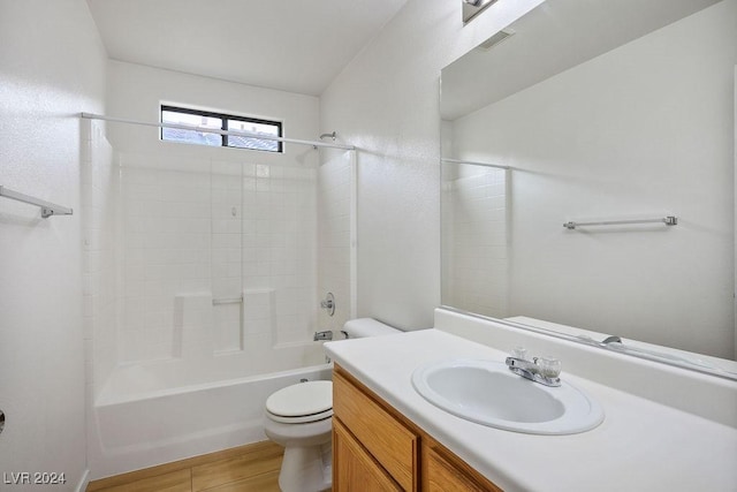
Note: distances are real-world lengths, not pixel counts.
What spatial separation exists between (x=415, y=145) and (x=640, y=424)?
1499 millimetres

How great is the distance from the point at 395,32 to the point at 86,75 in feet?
5.76

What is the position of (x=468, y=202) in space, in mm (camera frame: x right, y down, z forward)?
(427, -187, 1541)

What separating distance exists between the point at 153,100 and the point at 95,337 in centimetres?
180

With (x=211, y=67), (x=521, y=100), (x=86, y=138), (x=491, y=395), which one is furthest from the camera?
(x=211, y=67)

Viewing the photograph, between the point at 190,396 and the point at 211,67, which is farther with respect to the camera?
the point at 211,67

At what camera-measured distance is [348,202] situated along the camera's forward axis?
8.63ft

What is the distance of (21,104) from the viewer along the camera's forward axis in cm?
120

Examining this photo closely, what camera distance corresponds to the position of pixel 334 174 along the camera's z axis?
289 cm

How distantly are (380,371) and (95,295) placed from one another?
181 cm

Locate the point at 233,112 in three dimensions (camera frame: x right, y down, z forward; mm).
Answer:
(-1142, -1127, 3035)

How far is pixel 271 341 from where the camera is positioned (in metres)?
3.04

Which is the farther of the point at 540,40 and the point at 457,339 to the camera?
the point at 457,339

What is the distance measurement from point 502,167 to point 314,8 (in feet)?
4.85

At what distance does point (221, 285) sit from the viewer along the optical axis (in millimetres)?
2961

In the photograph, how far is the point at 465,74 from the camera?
153 cm

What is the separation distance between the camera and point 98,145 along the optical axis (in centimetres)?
212

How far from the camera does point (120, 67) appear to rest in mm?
2650

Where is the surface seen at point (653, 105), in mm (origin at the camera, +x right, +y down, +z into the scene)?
(712, -351, 898)

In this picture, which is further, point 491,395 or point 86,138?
point 86,138

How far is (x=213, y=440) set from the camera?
2.05 m

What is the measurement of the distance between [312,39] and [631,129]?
2.03 m

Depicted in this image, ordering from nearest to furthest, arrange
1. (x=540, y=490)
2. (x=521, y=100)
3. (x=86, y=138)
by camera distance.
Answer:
(x=540, y=490) < (x=521, y=100) < (x=86, y=138)
